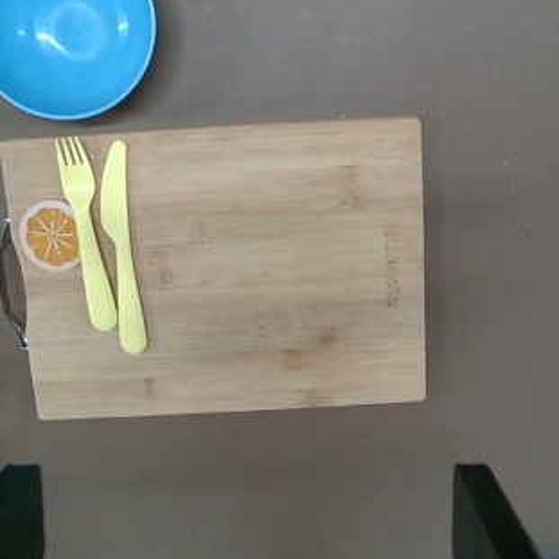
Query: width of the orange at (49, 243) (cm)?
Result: 4.5 centimetres
